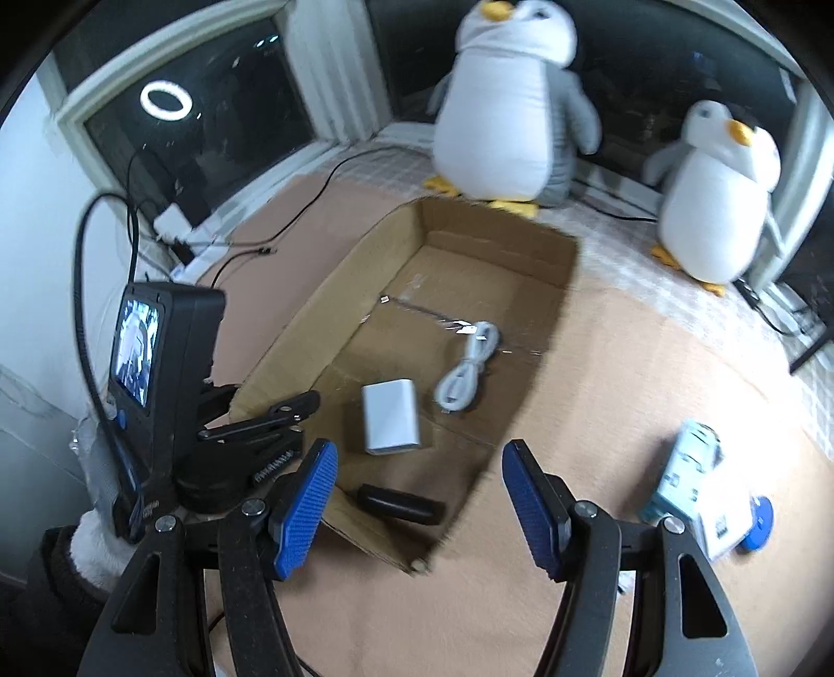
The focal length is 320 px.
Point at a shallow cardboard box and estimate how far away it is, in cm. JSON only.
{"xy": [436, 262], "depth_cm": 30.8}
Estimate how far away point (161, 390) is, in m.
0.096
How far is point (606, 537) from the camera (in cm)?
6.1
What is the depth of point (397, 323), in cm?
28.2
